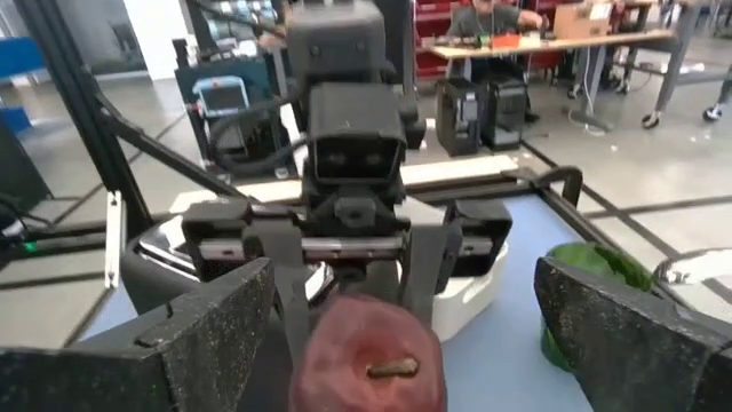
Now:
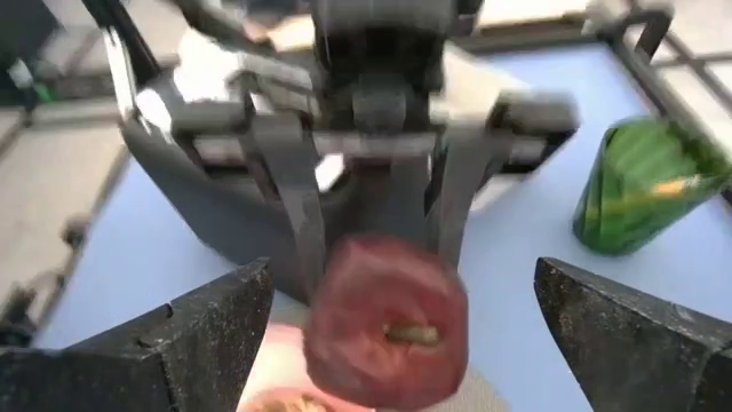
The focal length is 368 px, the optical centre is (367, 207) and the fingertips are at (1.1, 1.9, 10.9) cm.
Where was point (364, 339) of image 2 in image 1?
[349, 371]
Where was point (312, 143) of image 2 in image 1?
[301, 243]
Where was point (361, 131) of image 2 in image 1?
[341, 235]
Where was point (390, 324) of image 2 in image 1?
[372, 363]
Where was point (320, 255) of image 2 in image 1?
[306, 327]
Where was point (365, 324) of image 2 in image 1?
[350, 358]
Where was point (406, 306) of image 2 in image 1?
[386, 343]
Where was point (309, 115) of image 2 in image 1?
[299, 220]
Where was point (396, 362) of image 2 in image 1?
[379, 393]
